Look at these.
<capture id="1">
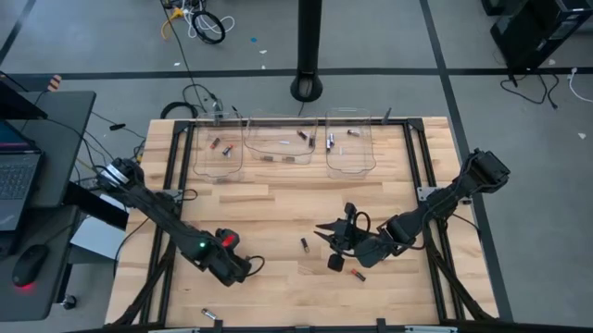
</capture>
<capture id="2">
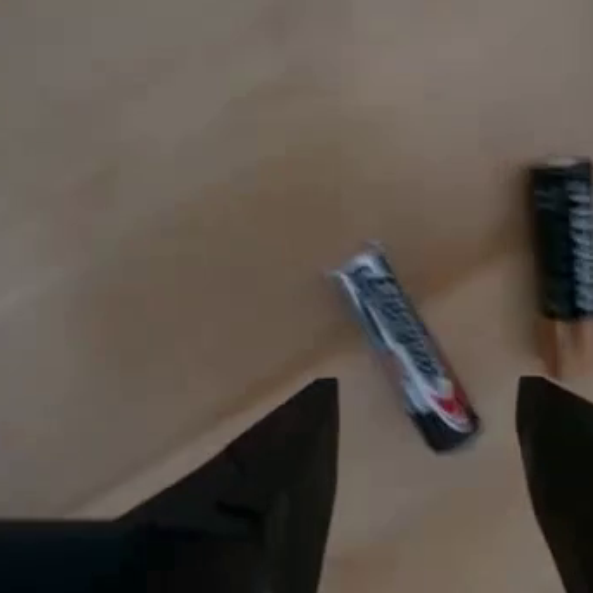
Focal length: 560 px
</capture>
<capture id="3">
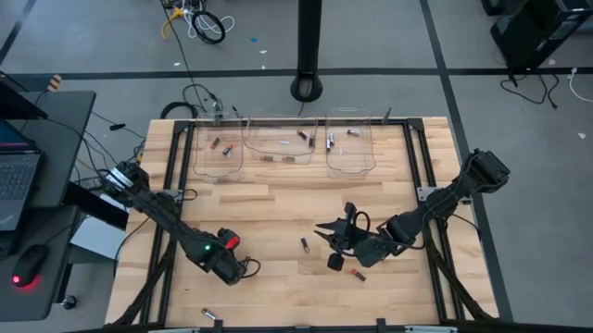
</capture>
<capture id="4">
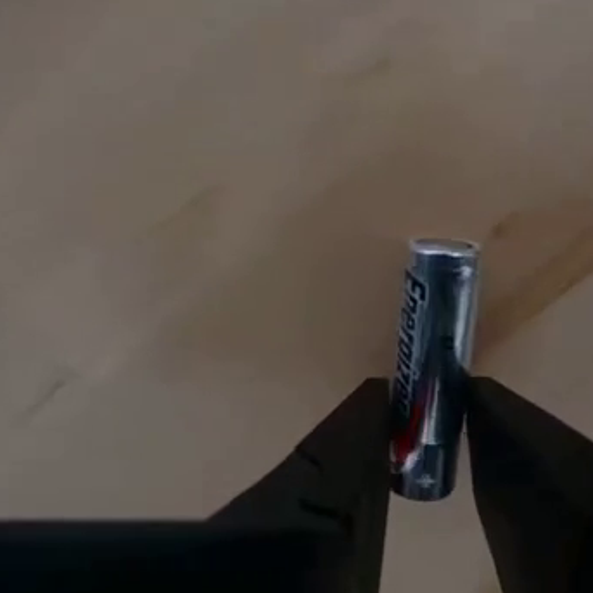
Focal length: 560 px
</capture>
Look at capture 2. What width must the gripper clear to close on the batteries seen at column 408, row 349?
0.013 meters
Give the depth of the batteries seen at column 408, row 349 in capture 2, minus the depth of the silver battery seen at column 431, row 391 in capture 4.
0.029 meters
